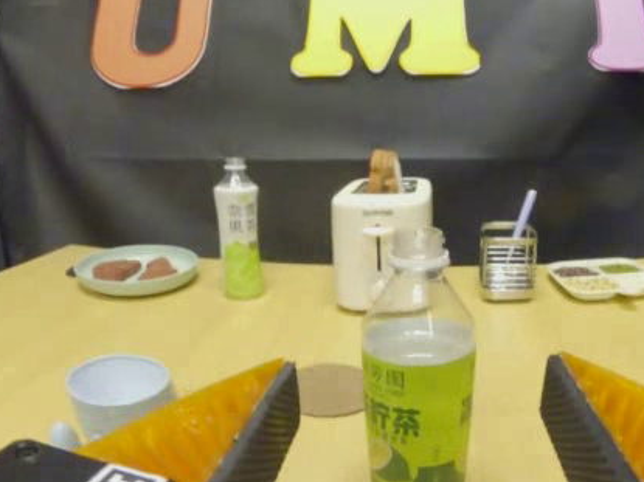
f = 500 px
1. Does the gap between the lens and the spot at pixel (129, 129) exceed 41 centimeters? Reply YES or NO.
YES
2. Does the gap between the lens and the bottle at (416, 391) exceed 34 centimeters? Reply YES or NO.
NO
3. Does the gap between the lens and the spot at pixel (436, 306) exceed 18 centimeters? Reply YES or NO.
YES
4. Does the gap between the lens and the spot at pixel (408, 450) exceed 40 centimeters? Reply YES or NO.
NO
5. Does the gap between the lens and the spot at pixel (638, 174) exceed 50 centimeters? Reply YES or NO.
YES
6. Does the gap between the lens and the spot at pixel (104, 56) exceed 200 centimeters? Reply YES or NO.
NO
